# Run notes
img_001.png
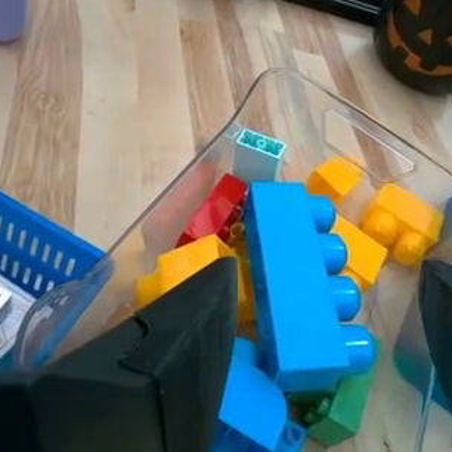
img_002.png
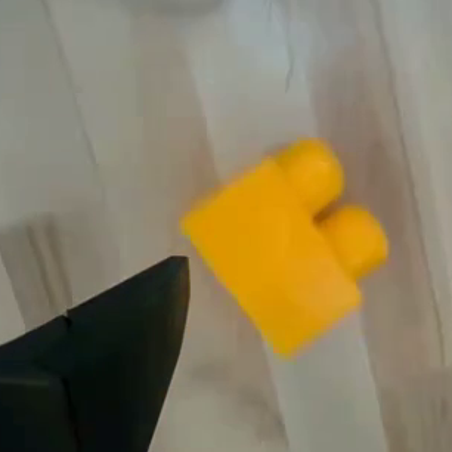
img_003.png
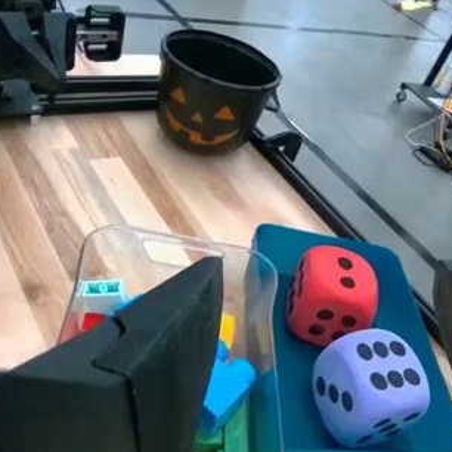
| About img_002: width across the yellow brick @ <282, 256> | 5.6 centimetres. |
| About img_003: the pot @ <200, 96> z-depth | 65.1 centimetres. |
